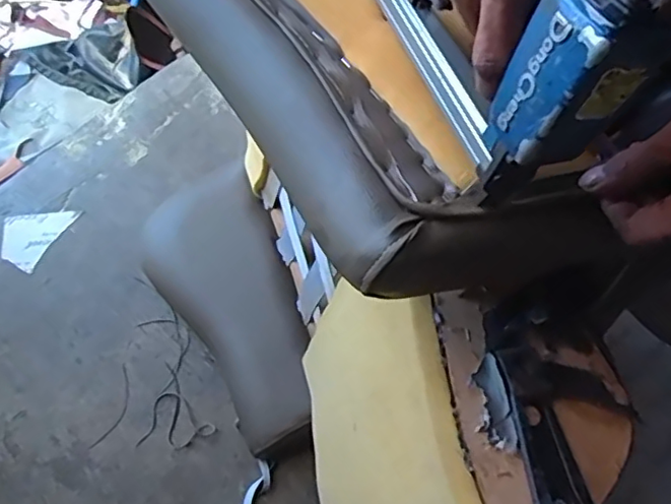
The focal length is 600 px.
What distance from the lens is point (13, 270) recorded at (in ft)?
3.438

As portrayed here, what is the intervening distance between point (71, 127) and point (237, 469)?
80.6cm

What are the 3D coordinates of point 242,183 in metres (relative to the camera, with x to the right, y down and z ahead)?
(-0.161, -0.117, 1.016)

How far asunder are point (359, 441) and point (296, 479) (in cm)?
36.5

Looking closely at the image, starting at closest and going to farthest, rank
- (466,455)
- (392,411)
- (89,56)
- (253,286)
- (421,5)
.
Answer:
1. (421,5)
2. (466,455)
3. (392,411)
4. (253,286)
5. (89,56)

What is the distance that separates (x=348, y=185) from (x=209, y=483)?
2.483 feet

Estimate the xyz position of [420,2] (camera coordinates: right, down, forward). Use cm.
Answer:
(5.5, -16.1, 38.7)

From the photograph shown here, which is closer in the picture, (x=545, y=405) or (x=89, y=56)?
(x=545, y=405)

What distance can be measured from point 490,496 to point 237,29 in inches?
14.29

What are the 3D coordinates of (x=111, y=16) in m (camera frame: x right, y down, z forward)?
(-0.539, -0.564, 1.410)

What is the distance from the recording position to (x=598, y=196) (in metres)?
0.378

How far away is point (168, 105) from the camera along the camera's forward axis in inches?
47.14

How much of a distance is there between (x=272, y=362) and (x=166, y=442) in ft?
0.735

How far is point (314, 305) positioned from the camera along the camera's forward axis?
0.843m

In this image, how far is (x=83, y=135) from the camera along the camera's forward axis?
1.164m

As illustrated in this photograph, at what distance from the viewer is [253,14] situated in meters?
0.389

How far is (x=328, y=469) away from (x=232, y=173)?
52.5 cm

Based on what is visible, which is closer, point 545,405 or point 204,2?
point 204,2

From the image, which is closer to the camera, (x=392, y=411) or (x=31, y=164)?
(x=392, y=411)

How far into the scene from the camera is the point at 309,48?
1.279 feet

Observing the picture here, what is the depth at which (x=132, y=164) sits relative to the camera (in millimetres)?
1152

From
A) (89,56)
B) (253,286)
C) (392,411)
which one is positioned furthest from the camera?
(89,56)

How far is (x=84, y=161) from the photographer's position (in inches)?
44.70
